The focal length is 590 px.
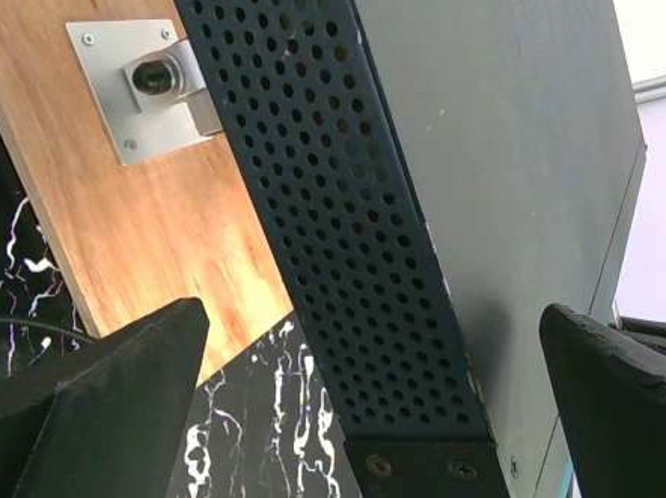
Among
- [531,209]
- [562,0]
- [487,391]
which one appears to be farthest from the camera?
[562,0]

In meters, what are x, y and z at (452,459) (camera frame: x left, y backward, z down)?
(-0.029, -0.140, 0.051)

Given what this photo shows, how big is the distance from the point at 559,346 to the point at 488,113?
0.228 ft

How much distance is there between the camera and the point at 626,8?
34.49 inches

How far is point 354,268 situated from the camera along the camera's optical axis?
0.438 ft

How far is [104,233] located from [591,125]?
31.1 centimetres

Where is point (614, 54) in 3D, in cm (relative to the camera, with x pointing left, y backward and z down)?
(-20.4, -40.7, -14.1)

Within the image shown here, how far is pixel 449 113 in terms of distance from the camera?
0.458 ft

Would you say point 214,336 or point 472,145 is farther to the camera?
point 214,336

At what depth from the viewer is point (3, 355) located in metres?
0.353

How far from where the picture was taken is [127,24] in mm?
445

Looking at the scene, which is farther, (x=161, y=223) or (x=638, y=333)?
(x=161, y=223)

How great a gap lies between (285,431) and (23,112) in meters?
0.339

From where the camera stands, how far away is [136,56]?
0.446m

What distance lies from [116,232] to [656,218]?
798 millimetres

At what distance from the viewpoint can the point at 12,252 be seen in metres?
0.366

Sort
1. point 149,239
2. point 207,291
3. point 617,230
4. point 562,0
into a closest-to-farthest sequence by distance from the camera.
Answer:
point 562,0 < point 617,230 < point 149,239 < point 207,291

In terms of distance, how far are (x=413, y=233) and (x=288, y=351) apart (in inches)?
18.05

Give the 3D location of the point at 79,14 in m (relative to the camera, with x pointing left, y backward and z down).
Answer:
(0.174, -0.413, -0.162)

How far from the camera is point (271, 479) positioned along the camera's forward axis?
1.710 ft

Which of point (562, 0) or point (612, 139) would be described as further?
point (612, 139)

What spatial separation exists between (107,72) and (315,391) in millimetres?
345

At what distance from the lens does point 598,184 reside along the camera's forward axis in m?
0.283
